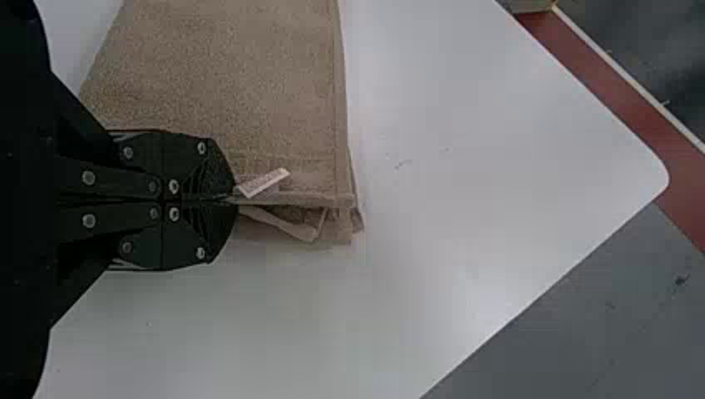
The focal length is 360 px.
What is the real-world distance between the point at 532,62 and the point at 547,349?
1085 mm

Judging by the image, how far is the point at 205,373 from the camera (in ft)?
0.585

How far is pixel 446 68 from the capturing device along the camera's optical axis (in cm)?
37.9

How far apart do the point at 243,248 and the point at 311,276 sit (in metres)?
0.044

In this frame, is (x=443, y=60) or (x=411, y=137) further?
(x=443, y=60)

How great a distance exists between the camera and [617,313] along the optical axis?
4.436ft

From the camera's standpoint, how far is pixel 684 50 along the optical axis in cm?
306.4

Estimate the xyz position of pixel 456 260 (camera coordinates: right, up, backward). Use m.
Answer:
(0.070, -0.044, -0.258)

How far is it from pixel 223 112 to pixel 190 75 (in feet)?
0.136

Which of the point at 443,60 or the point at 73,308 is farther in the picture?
the point at 443,60

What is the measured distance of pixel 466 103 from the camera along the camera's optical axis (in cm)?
35.8

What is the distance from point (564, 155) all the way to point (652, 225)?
178.0 cm

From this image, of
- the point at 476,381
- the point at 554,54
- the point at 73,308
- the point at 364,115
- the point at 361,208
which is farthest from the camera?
the point at 554,54

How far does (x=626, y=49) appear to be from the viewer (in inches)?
106.56

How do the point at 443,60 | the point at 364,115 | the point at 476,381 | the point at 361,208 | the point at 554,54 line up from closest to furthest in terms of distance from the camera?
the point at 361,208 < the point at 364,115 < the point at 443,60 < the point at 476,381 < the point at 554,54

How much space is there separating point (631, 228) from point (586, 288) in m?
0.496

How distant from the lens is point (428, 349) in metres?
0.218

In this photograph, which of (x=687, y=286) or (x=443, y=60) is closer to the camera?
(x=443, y=60)

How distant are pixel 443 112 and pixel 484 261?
0.148 m

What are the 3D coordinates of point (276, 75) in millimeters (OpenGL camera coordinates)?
(-63, 95, -281)

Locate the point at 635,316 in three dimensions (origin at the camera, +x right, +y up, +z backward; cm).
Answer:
(106.4, -45.5, -136.8)

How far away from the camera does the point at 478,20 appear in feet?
1.501

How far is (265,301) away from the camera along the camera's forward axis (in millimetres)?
204
